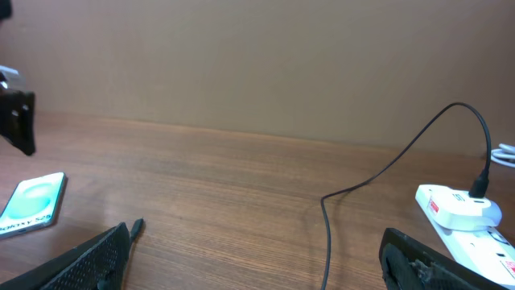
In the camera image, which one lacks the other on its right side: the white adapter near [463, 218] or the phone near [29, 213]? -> The white adapter.
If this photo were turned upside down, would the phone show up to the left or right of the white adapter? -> Right.
